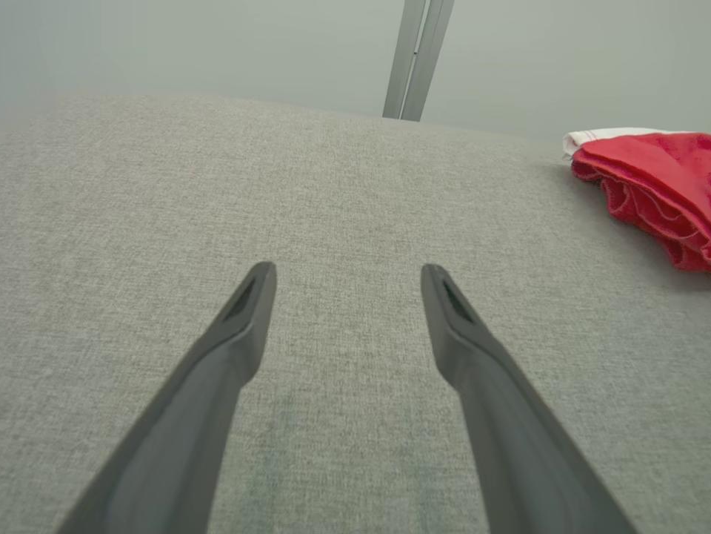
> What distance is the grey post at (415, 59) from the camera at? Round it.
0.61 m.
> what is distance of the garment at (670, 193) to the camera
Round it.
0.23 m.
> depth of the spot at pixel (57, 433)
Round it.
0.12 m.
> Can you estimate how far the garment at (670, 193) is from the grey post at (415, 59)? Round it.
0.50 m.
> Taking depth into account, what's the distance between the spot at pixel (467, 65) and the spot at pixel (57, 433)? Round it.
0.71 m.
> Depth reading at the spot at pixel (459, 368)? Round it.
0.08 m.
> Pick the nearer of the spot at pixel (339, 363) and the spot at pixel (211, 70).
The spot at pixel (339, 363).
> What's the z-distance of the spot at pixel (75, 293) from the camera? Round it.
0.16 m.
